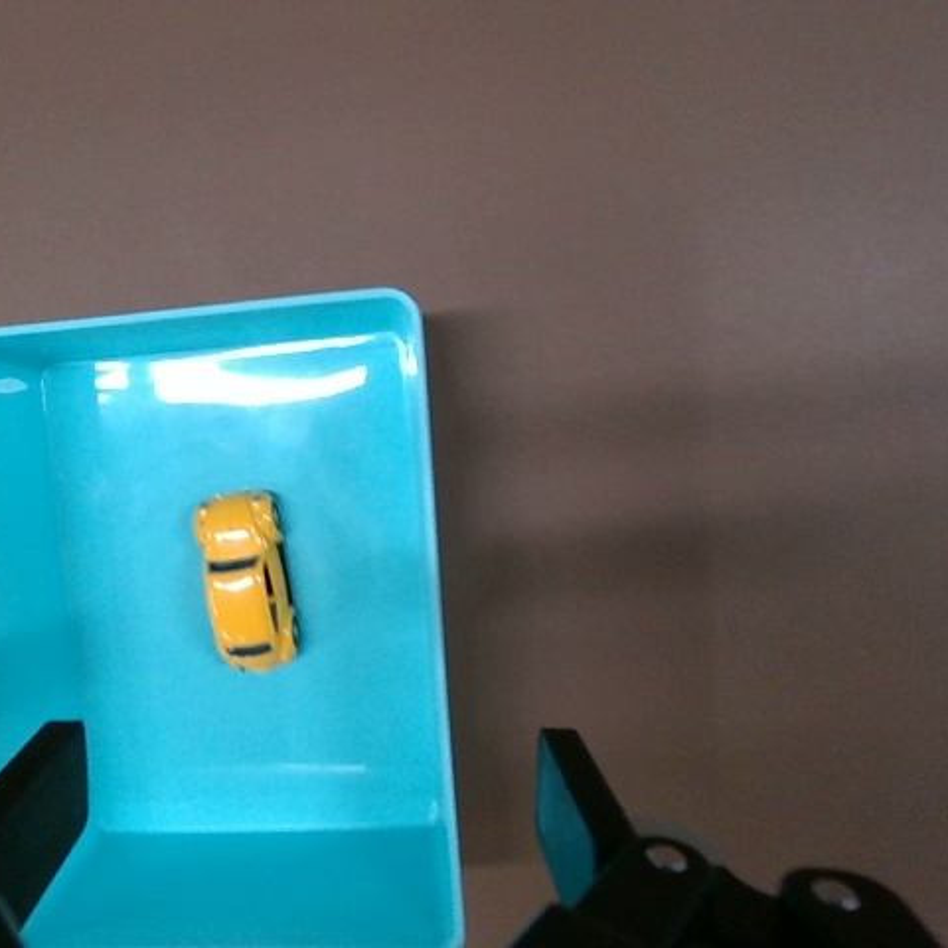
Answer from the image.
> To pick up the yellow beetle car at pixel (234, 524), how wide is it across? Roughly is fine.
~4 centimeters
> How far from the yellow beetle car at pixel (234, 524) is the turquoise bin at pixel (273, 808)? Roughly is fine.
~19 centimeters
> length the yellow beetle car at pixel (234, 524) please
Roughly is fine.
~10 centimeters
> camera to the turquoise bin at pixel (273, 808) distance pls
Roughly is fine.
~48 centimeters
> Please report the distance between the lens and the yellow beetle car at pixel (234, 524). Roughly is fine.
~43 centimeters
